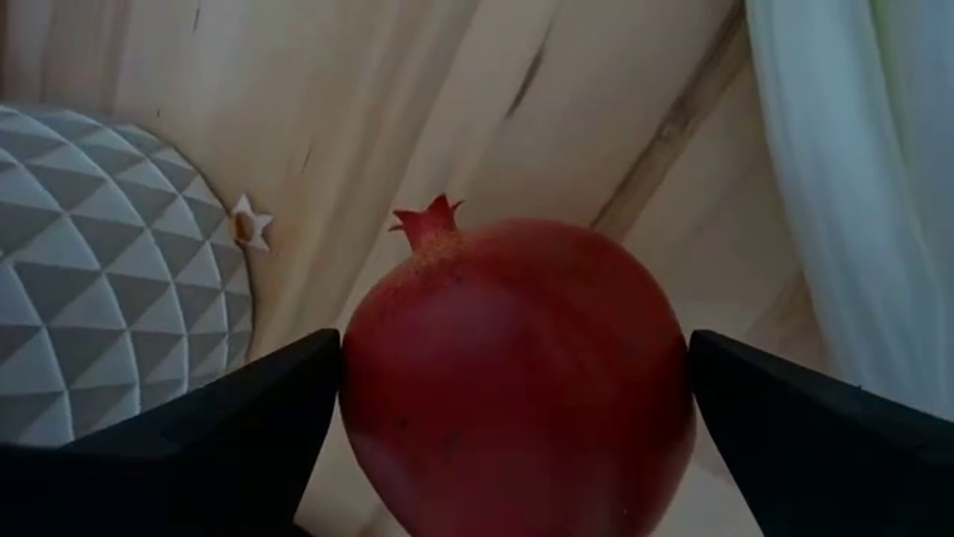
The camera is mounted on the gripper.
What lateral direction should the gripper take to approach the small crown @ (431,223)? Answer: left
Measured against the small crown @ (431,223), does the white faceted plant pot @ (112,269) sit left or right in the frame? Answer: left
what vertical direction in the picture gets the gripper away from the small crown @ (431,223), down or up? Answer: down
